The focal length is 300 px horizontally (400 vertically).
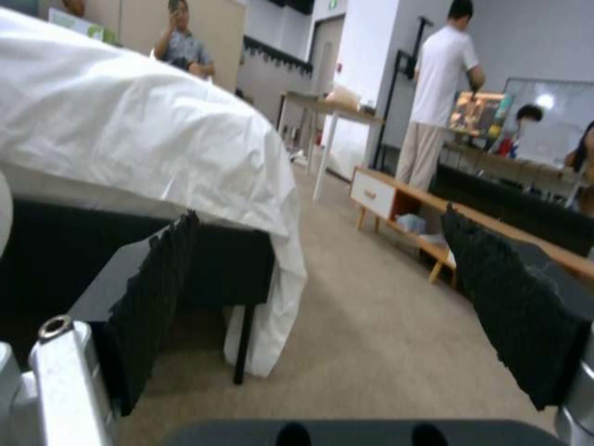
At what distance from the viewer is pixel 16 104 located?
47.1 cm

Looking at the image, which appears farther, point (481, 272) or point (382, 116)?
point (382, 116)

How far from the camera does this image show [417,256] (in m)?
2.297

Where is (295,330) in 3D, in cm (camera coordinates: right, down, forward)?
(-0.3, 29.2, 108.8)

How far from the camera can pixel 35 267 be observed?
548mm

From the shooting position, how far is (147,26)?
9.899ft

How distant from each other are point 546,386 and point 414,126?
9.757 feet

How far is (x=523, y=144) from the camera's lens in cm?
263.4

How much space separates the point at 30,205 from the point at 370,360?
98.5cm

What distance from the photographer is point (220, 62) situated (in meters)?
3.437

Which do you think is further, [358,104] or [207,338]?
[358,104]

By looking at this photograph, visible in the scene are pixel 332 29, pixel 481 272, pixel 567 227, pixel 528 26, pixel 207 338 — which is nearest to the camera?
pixel 481 272

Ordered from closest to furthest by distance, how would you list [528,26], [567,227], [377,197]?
1. [567,227]
2. [377,197]
3. [528,26]

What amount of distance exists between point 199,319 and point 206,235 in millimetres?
418

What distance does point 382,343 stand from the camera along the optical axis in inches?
46.18

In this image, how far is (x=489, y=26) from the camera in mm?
4643

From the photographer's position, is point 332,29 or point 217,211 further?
point 332,29

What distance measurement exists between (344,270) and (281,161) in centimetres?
108.4

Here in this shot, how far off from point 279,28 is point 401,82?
113.11 inches

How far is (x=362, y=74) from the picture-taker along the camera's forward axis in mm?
4452

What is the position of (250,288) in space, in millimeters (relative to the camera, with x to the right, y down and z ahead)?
(-111, 121, 738)

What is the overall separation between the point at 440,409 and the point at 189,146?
0.939 meters

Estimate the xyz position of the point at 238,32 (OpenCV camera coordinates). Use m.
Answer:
(-0.670, -1.653, 3.487)
